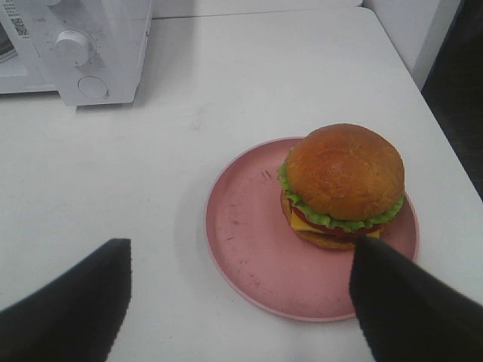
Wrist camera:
What's the actual width across the burger at pixel (344, 182)? Answer in meters.

About 0.107 m across.

Would you say the white table at pixel (226, 84) or the round pink plate at pixel (249, 240) is farther from the camera?

That would be the white table.

